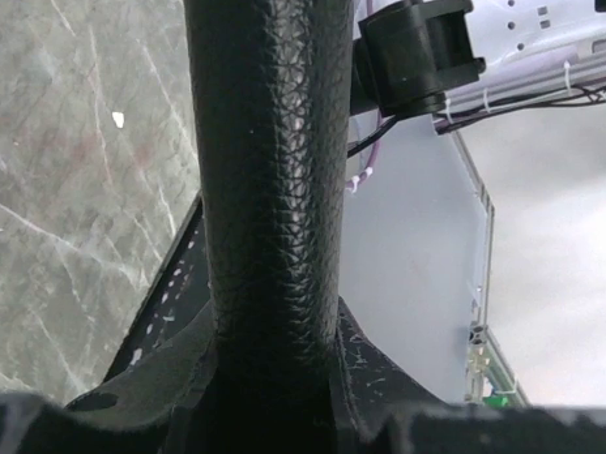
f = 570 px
1. Depth of point column 541, row 221 from the viewer? Round it. Spell it out.
forty-six inches
2. i need the depth for point column 188, row 242
Round it. Spell it out.
fifteen inches
3. Find the distance between point column 188, row 242 and point column 208, row 181. Round it. Spell it out.
twelve inches
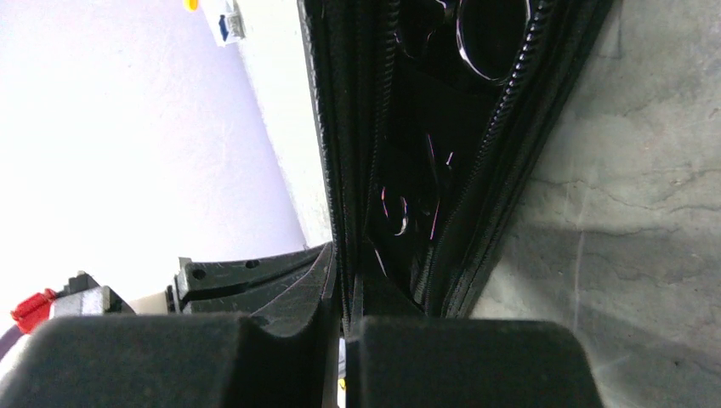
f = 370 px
4. Depth of point column 303, row 79 from the viewer? Round it. Spell it out.
twelve inches
5. i need the depth for point column 21, row 174
Round it. Spell it out.
twenty-five inches
6. Find the distance between point column 580, row 167 and point column 422, row 21. Round it. Spell it out.
two inches
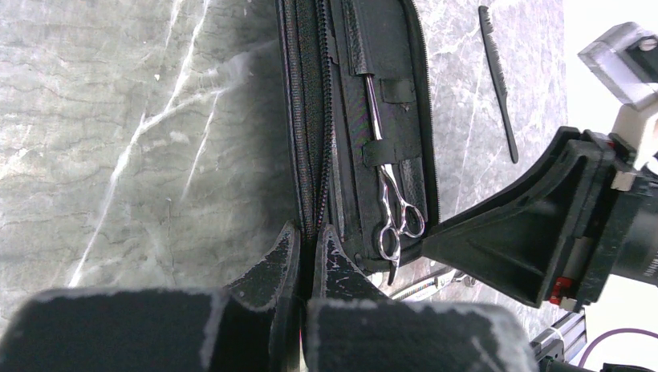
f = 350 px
7. Depth of point column 363, row 16 from the viewer? Round it. Spell it out.
ten inches
8. i need the depth for point column 644, row 13
Round it. Spell it out.
twenty-five inches
9. Find the distance between point column 644, row 13 and point column 363, row 16. Round it. Spell it out.
twenty-eight inches
